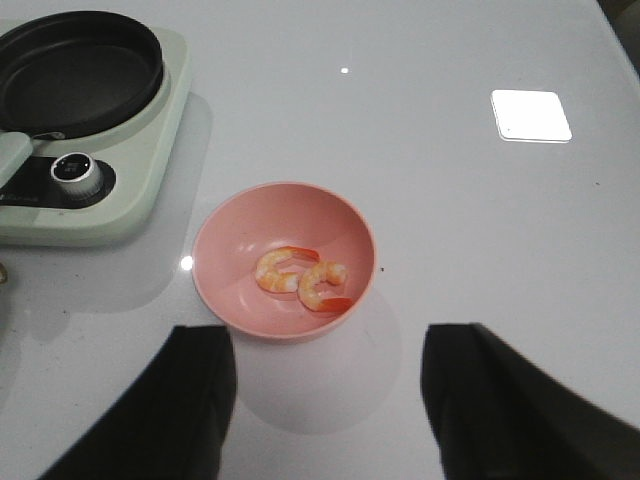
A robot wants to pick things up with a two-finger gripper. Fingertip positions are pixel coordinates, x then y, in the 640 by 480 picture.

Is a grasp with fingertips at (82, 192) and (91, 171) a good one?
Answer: No

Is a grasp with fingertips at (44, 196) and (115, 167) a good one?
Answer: Yes

